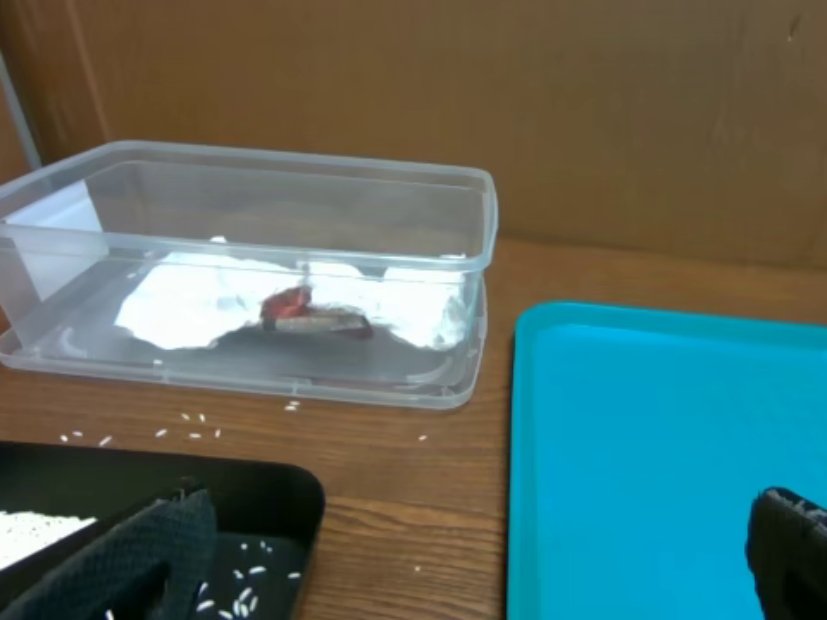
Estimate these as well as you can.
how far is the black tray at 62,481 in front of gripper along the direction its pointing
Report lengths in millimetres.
127mm along the approach axis.

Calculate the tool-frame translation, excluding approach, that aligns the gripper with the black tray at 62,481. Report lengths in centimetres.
Move 19.8cm left and 11.4cm down.

